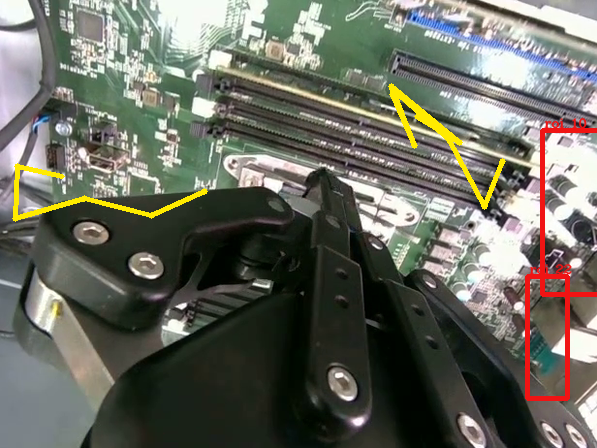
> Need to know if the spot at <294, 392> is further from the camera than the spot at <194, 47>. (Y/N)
N.
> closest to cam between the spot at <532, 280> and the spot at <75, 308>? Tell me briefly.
The spot at <75, 308>, it seems.
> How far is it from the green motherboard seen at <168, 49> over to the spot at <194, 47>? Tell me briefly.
1.3 centimetres
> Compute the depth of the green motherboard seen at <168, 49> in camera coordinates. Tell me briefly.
Roughly 17.2 centimetres from the viewpoint.
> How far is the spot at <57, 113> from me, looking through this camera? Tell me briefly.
Roughly 18.0 centimetres from the viewpoint.
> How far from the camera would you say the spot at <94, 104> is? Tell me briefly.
The depth is 18.8 centimetres.
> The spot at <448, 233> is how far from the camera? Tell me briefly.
Depth: 19.5 centimetres.
